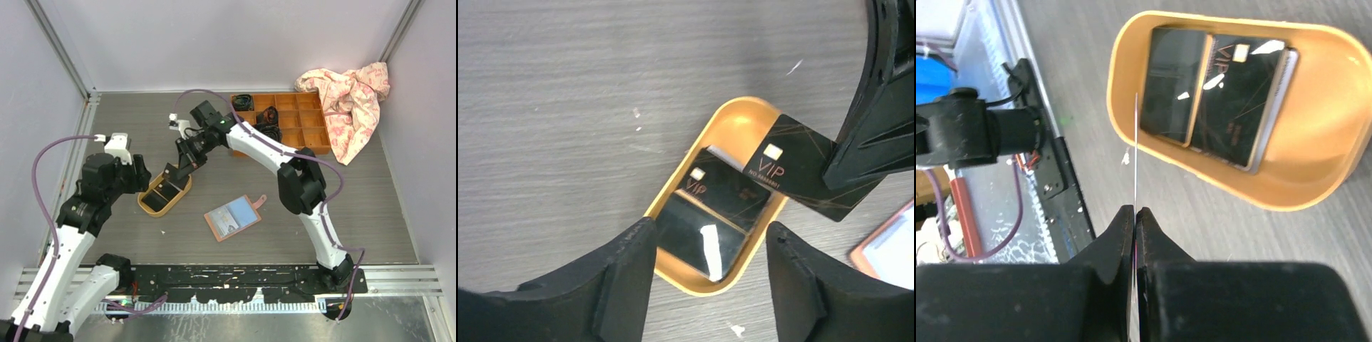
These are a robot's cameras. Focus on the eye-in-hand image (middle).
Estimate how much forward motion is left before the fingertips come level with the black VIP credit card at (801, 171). about 7.1 cm
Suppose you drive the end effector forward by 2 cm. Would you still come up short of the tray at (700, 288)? yep
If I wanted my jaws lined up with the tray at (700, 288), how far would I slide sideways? left by 1.1 cm
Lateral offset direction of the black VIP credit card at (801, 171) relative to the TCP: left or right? right
